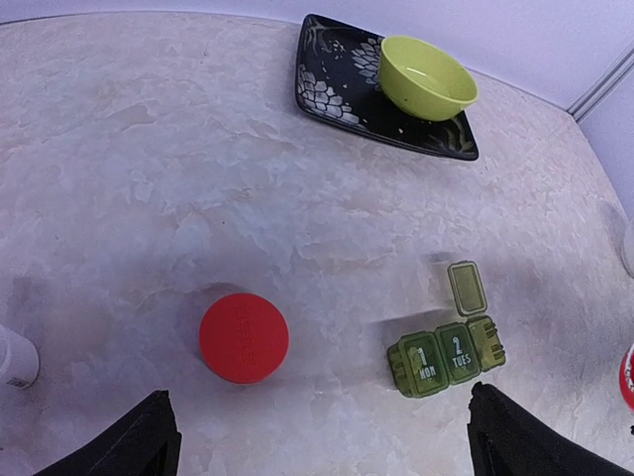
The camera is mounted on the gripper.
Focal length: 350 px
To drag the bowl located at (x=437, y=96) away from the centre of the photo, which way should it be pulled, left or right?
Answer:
Right
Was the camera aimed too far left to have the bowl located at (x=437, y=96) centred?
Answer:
Yes
